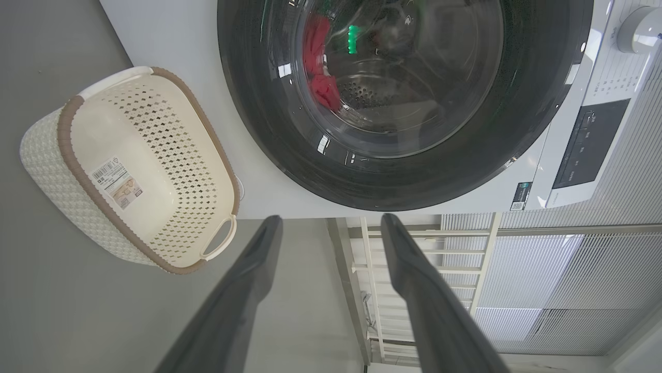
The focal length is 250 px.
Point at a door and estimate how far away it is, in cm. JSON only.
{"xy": [258, 104], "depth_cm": 41.2}
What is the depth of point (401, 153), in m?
0.466
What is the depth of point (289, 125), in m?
0.456
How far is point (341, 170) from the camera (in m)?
0.496
